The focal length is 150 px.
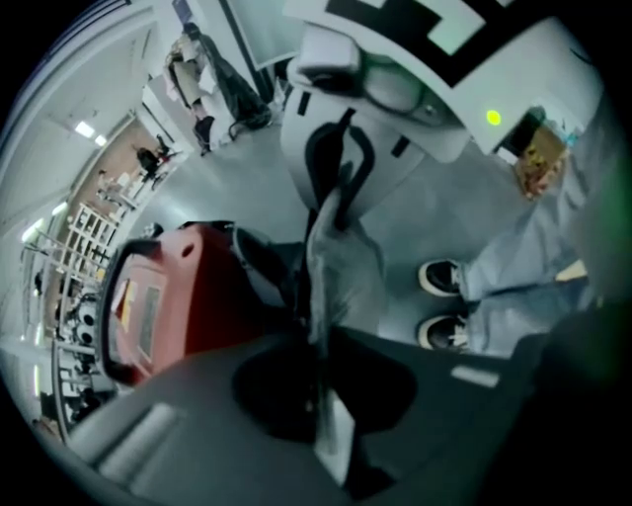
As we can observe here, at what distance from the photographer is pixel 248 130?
5.275 ft

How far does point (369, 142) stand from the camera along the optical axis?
0.228 ft

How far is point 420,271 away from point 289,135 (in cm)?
52.7

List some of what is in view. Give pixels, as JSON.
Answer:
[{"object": "grey dust bag", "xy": [341, 266]}]

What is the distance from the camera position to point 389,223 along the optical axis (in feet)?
1.814

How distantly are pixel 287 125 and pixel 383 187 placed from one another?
0.071 meters

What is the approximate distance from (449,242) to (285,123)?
26.55 inches

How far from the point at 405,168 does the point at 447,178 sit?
34.75 inches

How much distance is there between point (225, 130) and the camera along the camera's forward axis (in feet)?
5.211

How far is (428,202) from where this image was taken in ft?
1.828

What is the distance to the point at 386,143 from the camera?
6.5 cm

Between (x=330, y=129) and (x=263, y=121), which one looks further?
(x=263, y=121)

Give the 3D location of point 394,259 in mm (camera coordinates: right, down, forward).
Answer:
(272, 23, 491)

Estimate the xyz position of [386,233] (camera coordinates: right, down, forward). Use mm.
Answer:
(264, -73, 537)

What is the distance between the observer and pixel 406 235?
1.706 feet

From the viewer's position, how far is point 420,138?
0.054 meters

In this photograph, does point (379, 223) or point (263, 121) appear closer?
point (379, 223)

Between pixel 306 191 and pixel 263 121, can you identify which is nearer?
pixel 306 191
